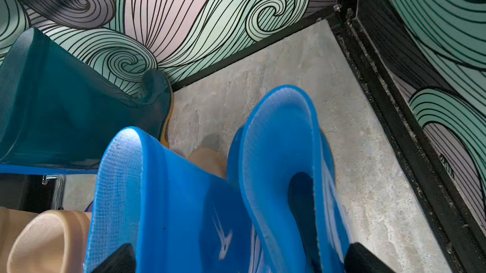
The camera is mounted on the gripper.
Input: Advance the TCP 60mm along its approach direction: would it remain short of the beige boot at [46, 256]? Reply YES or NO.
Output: NO
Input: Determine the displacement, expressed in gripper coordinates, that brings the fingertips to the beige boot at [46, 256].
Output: left: 13.3cm; down: 4.9cm; forward: 3.4cm
